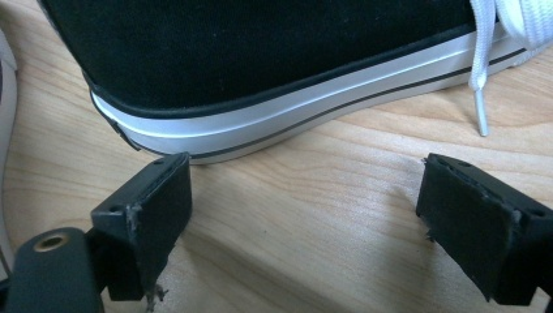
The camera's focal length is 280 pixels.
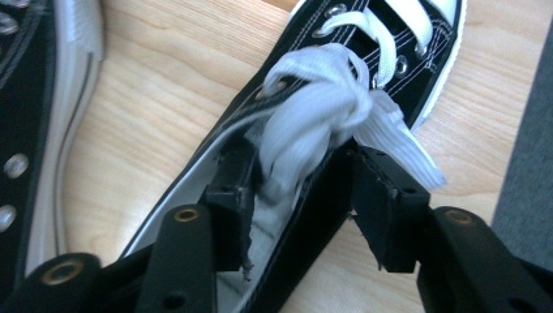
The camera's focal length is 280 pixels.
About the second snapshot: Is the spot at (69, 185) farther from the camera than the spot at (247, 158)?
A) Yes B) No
A
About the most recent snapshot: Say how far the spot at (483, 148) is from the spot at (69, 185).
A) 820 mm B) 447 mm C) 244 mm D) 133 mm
C
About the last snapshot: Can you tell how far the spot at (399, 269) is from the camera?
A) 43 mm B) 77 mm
B
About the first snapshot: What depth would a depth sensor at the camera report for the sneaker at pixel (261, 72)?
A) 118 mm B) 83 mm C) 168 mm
B
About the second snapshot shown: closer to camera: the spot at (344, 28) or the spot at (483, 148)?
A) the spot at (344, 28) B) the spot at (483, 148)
A
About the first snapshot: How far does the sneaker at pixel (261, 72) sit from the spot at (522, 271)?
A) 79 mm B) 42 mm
A
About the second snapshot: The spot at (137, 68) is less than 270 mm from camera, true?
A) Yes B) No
A
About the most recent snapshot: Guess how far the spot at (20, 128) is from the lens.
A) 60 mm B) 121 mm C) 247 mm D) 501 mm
B
